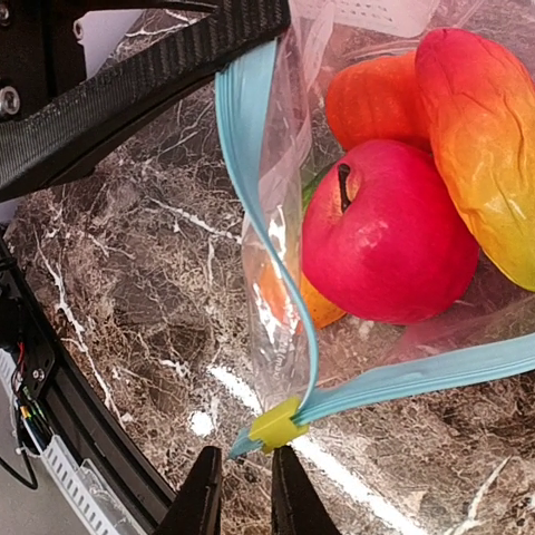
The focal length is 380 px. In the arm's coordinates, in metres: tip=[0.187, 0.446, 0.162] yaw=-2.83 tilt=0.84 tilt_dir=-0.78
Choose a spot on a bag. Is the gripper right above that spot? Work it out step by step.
Bag: pixel (503, 331)
Where the gripper would land: (247, 462)
Error right in the picture ≈ 0.093 m
Error up in the picture ≈ 0.038 m
Picture right, in the arm's axes = (cos(yaw), sin(yaw)) = (cos(-2.83), sin(-2.83)) = (-0.952, -0.307)
Picture up, in the arm's axes = (-sin(yaw), cos(yaw)) = (0.307, -0.952)
Move = error right × picture right + error up × picture up = 0.093 × (-0.952, -0.307) + 0.038 × (0.307, -0.952) = (-0.077, -0.065) m
New position = tip + move = (0.187, 0.446) + (-0.077, -0.065) = (0.110, 0.381) m
Length of the move = √((-0.077)² + (-0.065)²) = 0.101 m
Lined up (within 0.02 m)? 0.101 ≥ 0.02, so no
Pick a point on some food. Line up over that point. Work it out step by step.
Food: pixel (497, 151)
Where the gripper would land: (247, 462)
Error right in the picture ≈ 0.078 m
Error up in the picture ≈ 0.084 m
Picture right, in the arm's axes = (cos(yaw), sin(yaw)) = (cos(-2.83), sin(-2.83)) = (-0.952, -0.307)
Picture up, in the arm's axes = (-sin(yaw), cos(yaw)) = (0.307, -0.952)
Move = error right × picture right + error up × picture up = 0.078 × (-0.952, -0.307) + 0.084 × (0.307, -0.952) = (-0.048, -0.104) m
New position = tip + move = (0.187, 0.446) + (-0.048, -0.104) = (0.139, 0.342) m
Length of the move = √((-0.048)² + (-0.104)²) = 0.115 m
Lined up already (within 0.02 m)? 0.115 ≥ 0.02, so no
